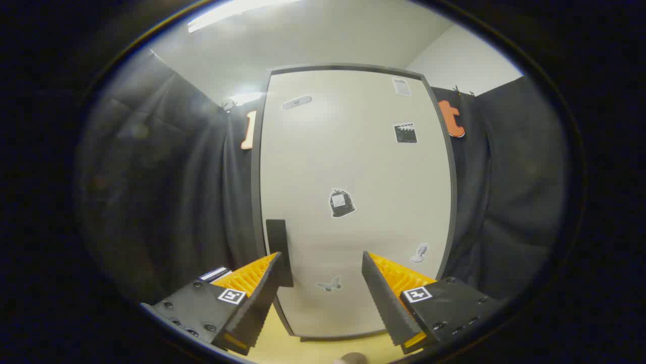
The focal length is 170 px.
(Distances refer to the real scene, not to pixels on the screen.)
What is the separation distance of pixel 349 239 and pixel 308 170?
0.141 m

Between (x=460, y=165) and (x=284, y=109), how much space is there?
2.973ft

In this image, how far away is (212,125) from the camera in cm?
72.5

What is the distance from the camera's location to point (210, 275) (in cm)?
37.7

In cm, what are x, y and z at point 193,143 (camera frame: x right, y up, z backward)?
(-67.4, 26.0, -59.2)

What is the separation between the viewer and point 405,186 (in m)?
0.247

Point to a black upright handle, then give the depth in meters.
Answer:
(278, 242), 0.234 meters

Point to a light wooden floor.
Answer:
[308,346]

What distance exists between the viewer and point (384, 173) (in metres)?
0.250

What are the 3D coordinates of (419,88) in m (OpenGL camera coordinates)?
(0.196, 0.244, -0.248)

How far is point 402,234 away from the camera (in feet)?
0.802

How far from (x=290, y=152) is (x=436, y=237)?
1.013 feet

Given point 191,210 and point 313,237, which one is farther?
point 191,210

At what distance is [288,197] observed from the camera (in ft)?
0.840

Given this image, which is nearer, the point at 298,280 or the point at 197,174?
the point at 298,280

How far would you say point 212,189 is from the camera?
0.739 meters

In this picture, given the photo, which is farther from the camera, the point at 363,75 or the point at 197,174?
the point at 197,174

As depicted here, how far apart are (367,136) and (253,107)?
0.968 m

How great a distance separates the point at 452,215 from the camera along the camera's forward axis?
23.8cm
